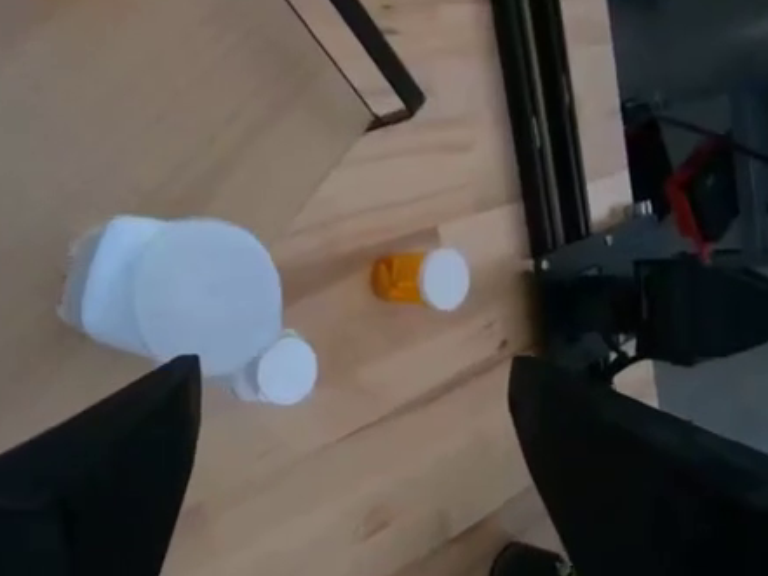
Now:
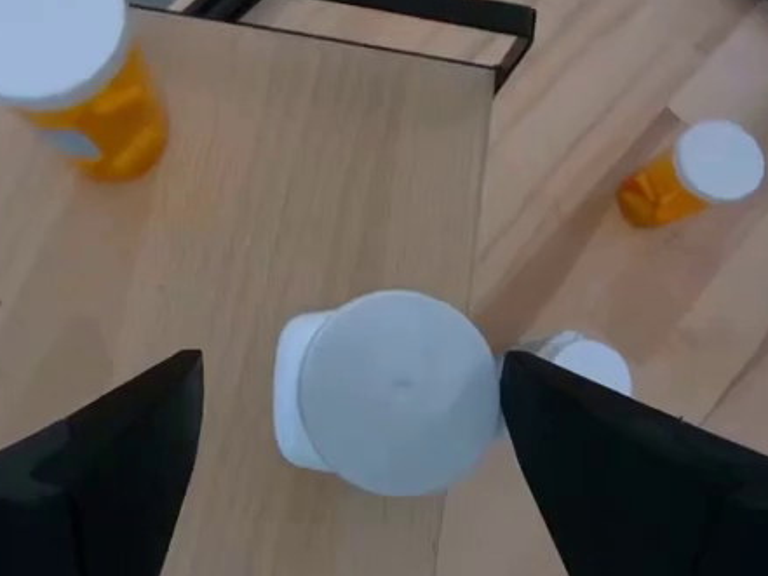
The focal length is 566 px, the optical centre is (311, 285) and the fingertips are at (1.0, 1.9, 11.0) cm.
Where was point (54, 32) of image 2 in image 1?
out of view
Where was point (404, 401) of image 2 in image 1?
[209, 306]
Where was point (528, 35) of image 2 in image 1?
[411, 111]
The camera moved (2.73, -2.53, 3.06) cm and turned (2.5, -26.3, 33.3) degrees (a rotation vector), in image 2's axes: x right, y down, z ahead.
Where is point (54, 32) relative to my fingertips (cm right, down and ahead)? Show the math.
Same point in image 1: out of view, so can't triangulate
Estimated depth ~ 13.8 cm
Right of the camera = (x - centre x) * depth / focal length = (54 - 311) * 13.8 / 566 = -6.3 cm
Down from the camera = (y - centre y) * depth / focal length = (32 - 285) * 13.8 / 566 = -6.2 cm
Offset = (right, down, depth) - fingertips = (-6.3, -6.2, 13.8) - (1.0, 1.9, 11.0) = (-7.3, -8.1, 2.8) cm
Between the fingers? no
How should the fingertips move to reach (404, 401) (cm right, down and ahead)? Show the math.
Same point in image 1: (209, 306)
Lens distortion: small
Without the rotation = (209, 306) rotated by (-2.5, 26.3, -33.3) degrees = (497, 309)
Shift in x = 497 - 404 = 93 px
Pixels from centre = 497 - 311 = 186 px
Depth = (focal length * move right - pixels from centre * move ahead) / shift = (566 * 2.73 - 186 * 3.06) / 93 = (1545.18 - 569.16) / 93 = 976.02 / 93 = 10.5 cm
Right of the camera = (x - centre x) * depth / focal length = (404 - 311) * 10.5 / 566 = 1.7 cm
Down from the camera = (y - centre y) * depth / focal length = (401 - 285) * 10.5 / 566 = 2.2 cm
Offset = (right, down, depth) - fingertips = (1.7, 2.2, 10.5) - (1.0, 1.9, 11.0) = (0.7, 0.3, -0.5) cm
Between the fingers? yes
